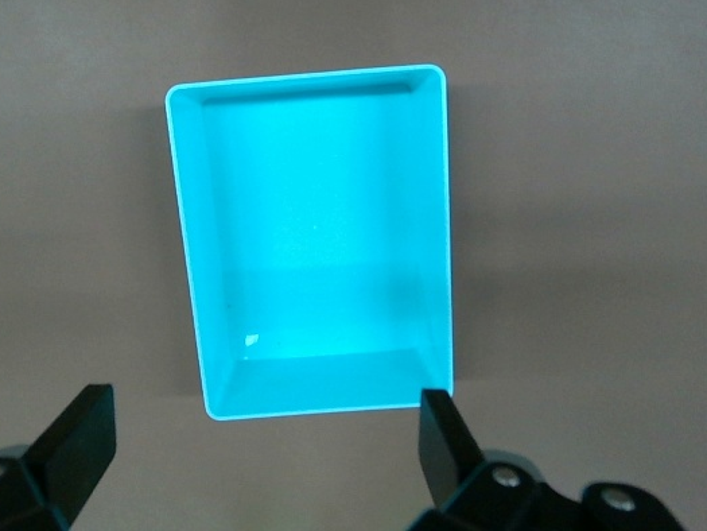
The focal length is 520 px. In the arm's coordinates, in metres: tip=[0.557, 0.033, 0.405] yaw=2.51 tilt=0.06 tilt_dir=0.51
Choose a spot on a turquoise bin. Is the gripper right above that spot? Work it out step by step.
Turquoise bin: pixel (313, 179)
Going straight down, the gripper lands at: (301, 202)
Offset right in the image ≈ 0.012 m
Offset up in the image ≈ 0.022 m
Image right, in the arm's axes = (cos(yaw), sin(yaw)) = (cos(2.51), sin(2.51)) = (-0.807, 0.590)
Image up, in the arm's axes = (-sin(yaw), cos(yaw)) = (-0.590, -0.807)
Move = offset right * image right + offset up * image up = 0.012 * (-0.807, 0.590) + 0.022 * (-0.590, -0.807) = (-0.023, -0.011) m
Target = tip + move = (0.557, 0.033) + (-0.023, -0.011) = (0.534, 0.022) m
Length of the move = sqrt((-0.023)^2 + (-0.011)^2) = 0.025 m
Lined up (within 0.02 m)? 0.025 >= 0.02, so no
